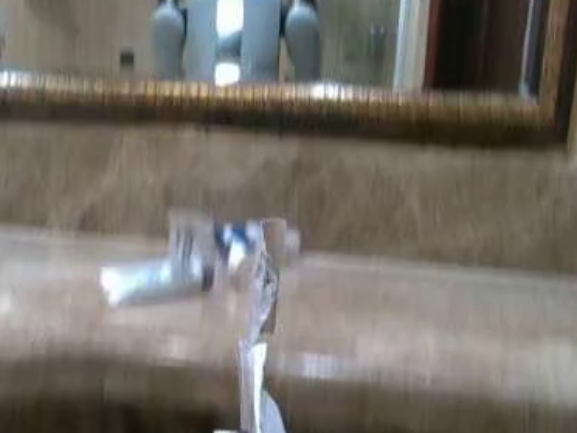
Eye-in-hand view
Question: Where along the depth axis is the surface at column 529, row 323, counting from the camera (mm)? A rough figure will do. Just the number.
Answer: 506

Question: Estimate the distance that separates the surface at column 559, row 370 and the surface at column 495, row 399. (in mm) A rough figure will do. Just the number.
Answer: 76

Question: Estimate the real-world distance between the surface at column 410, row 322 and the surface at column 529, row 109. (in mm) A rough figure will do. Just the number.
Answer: 360

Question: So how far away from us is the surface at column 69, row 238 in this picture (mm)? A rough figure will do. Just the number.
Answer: 721

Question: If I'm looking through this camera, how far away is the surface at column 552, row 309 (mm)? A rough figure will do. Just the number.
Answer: 569

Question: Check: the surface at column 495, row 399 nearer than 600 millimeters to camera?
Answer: yes

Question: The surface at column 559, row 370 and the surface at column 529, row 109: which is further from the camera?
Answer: surface at column 529, row 109

